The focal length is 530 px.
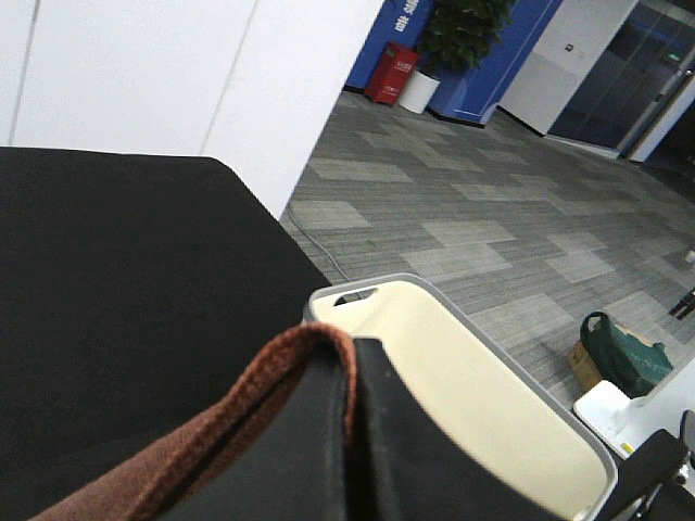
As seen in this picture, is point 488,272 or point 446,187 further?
point 446,187

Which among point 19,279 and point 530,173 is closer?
point 19,279

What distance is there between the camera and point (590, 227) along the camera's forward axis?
15.892 feet

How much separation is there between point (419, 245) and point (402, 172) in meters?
1.062

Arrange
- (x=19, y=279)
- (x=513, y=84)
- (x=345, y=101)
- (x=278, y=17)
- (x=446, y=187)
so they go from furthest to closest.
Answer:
(x=513, y=84) → (x=345, y=101) → (x=446, y=187) → (x=278, y=17) → (x=19, y=279)

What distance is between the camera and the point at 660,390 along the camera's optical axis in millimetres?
1803

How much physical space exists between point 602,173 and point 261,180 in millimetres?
6586

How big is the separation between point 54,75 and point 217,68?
325mm

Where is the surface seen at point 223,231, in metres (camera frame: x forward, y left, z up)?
(1.035, 0.236, 0.009)

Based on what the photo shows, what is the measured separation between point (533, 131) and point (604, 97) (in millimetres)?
926

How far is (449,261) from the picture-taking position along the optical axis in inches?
121.01

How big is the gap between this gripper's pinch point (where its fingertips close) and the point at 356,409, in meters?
0.027

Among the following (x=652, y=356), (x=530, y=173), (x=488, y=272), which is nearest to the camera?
(x=652, y=356)

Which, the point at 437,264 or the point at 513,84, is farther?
the point at 513,84

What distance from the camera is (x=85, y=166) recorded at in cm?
101.5

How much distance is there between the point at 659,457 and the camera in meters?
1.247

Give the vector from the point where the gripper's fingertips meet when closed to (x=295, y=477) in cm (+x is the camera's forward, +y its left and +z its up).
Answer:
(-5.3, 0.6, 0.2)

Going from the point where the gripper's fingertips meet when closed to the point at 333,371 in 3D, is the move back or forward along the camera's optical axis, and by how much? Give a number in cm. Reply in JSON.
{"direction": "back", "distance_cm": 2.2}

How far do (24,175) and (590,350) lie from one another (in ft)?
7.952

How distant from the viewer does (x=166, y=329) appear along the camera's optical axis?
771 millimetres

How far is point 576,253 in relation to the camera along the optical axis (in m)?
4.110

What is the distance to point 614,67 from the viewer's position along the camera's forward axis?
21.956ft

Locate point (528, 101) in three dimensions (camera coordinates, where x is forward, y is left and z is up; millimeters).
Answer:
(7079, -2398, 1774)

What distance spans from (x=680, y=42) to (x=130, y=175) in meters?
7.670

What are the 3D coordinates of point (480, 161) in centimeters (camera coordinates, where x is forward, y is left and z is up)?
(514.3, -129.2, 72.2)

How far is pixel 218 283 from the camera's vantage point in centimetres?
90.3

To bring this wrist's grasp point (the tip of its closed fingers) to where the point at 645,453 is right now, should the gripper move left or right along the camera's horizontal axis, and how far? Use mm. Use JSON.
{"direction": "right", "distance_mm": 724}
